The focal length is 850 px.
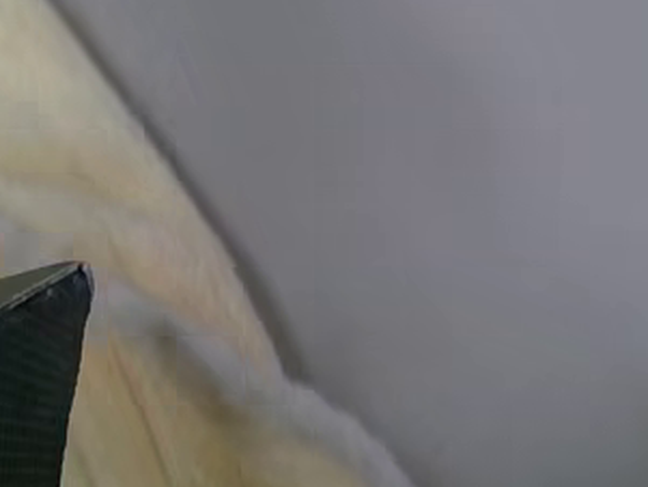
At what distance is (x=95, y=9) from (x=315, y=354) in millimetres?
87

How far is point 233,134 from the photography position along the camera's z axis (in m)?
0.178

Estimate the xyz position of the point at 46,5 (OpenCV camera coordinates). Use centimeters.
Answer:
(-5.8, -5.0, 17.5)

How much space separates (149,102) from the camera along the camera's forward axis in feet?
0.570

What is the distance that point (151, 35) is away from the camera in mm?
182

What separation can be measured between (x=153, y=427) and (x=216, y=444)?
0.011 metres

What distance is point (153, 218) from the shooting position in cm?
16.1

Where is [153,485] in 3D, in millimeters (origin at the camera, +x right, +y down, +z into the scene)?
(-28, 40, 140)

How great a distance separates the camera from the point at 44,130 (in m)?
0.161

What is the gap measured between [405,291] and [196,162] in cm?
5.0

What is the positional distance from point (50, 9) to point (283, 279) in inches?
2.95

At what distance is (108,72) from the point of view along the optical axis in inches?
6.83

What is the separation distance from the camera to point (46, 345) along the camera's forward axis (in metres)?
0.088

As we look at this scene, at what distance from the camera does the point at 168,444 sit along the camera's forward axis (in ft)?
0.471

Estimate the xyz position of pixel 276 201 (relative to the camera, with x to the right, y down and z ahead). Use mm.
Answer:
(-10, -9, 174)

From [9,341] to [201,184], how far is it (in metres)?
0.094

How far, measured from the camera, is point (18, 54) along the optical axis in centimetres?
16.7
